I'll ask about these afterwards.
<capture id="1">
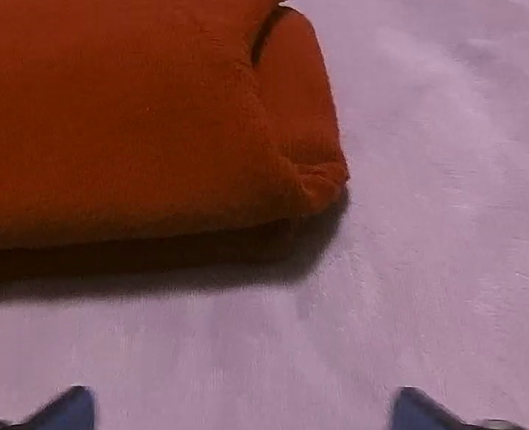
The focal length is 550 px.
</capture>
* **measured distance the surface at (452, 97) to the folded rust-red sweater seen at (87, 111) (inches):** 7
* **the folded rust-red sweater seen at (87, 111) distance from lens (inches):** 8
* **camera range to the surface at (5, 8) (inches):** 10
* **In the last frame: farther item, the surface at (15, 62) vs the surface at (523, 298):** surface at (15, 62)
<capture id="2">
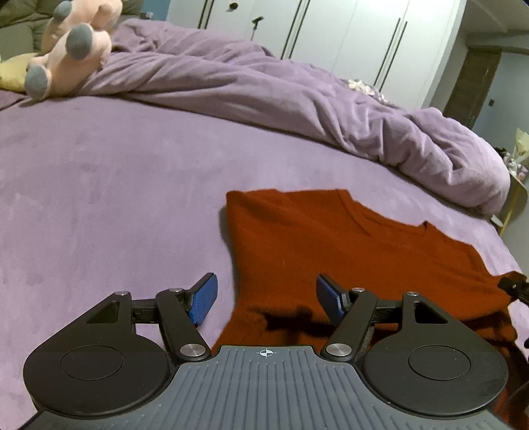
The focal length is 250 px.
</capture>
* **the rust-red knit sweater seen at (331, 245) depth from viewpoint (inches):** 10
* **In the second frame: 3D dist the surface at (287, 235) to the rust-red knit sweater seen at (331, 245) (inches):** 2
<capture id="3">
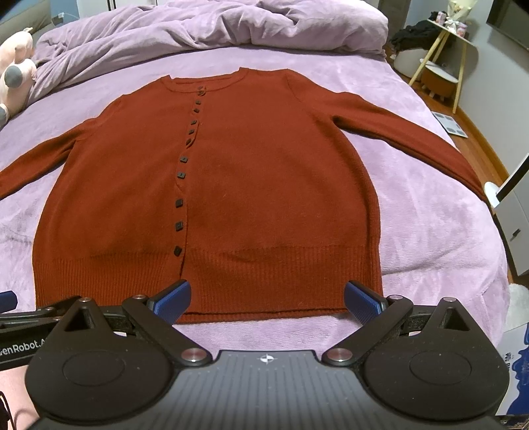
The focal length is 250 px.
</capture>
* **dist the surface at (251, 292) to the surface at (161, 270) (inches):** 4
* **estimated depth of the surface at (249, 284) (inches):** 10
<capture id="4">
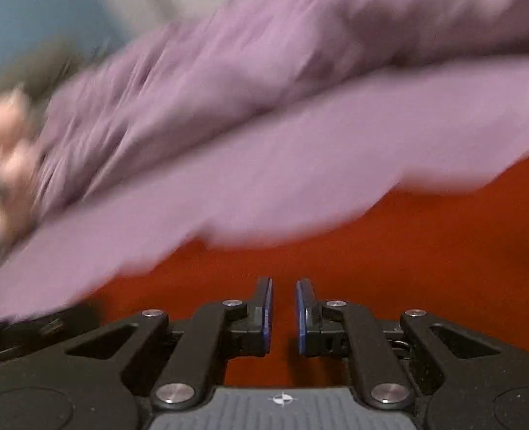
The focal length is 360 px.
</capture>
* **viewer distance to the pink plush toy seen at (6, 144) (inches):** 31
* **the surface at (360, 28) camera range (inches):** 15
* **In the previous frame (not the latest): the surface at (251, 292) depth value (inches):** 10
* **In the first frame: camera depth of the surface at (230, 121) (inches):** 8
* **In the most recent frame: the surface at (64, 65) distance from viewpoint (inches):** 60
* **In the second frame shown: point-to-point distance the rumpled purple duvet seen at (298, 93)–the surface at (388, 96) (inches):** 67
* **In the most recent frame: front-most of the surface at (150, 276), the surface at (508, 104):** surface at (508, 104)
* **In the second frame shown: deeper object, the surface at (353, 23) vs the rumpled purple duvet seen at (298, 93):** surface at (353, 23)
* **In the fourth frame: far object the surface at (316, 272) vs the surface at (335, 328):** surface at (316, 272)
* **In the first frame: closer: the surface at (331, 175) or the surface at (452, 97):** surface at (331, 175)
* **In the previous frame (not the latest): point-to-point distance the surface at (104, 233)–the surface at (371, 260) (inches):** 13
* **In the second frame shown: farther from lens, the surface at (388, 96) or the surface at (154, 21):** surface at (388, 96)
